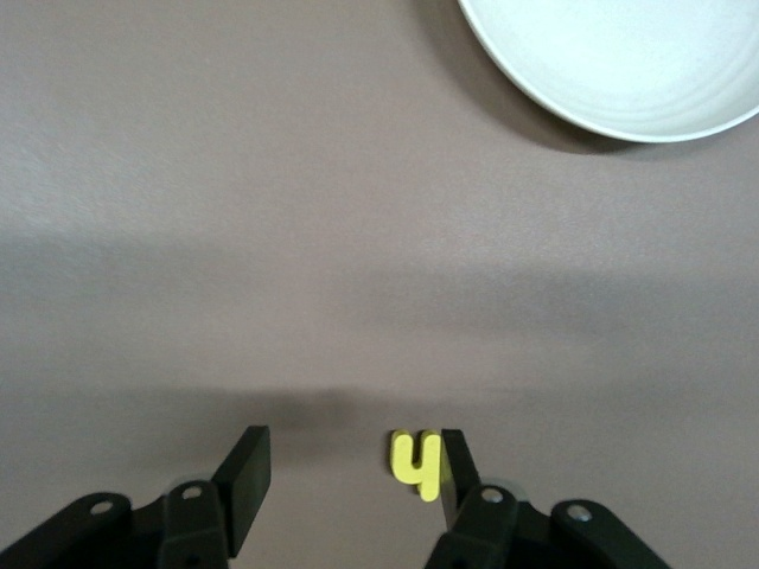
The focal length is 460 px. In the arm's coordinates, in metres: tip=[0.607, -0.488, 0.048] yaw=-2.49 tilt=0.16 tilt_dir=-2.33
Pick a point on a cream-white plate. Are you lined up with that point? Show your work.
Cream-white plate: at (633, 70)
Going straight down, the gripper lands at: (343, 412)
Error right in the image ≈ 0.145 m
Error up in the image ≈ 0.162 m
Image right, in the arm's axes = (cos(yaw), sin(yaw)) = (cos(-2.49), sin(-2.49)) = (-0.795, -0.606)
Image up, in the arm's axes = (-sin(yaw), cos(yaw)) = (0.606, -0.795)
Move = error right × image right + error up × image up = 0.145 × (-0.795, -0.606) + 0.162 × (0.606, -0.795) = (-0.017, -0.217) m
Goal = tip + move = (0.607, -0.488) + (-0.017, -0.217) = (0.590, -0.705) m
Length of the move = √((-0.017)² + (-0.217)²) = 0.218 m
Lined up (within 0.02 m)? 0.218 ≥ 0.02, so no
